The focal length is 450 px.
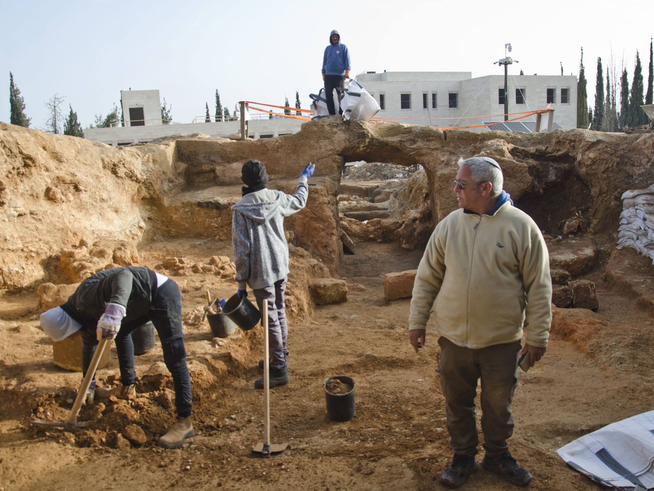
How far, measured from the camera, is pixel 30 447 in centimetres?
284

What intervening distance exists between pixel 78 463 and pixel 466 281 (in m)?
2.55

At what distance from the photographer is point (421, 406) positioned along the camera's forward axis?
11.1ft

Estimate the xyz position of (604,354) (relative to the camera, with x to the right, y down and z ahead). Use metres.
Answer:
(2.57, 1.01, 4.07)

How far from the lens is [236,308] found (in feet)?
11.5

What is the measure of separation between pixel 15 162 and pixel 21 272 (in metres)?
1.28

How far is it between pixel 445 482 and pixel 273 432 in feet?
4.34

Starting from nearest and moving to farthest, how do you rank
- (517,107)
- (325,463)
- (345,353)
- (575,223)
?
(325,463) → (345,353) → (575,223) → (517,107)

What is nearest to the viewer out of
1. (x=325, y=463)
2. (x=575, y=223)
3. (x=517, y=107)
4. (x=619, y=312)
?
(x=325, y=463)

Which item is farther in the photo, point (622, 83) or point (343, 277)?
point (622, 83)

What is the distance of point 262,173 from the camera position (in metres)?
3.68

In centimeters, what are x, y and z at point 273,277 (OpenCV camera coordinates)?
(-43, 26, 364)

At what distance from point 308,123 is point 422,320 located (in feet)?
20.8

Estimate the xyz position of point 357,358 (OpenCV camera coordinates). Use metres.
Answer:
(0.30, 1.10, 4.35)

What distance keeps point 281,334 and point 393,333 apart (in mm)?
1702

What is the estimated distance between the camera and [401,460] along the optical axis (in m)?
2.59

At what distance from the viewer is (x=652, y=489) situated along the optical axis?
2.14 m

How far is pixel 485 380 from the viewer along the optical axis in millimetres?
2292

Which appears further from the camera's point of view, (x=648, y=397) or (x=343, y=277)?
(x=343, y=277)

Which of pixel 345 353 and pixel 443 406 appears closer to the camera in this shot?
pixel 443 406

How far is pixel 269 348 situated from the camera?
389 cm

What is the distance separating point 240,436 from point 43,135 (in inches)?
180

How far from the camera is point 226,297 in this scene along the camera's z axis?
5.11 metres
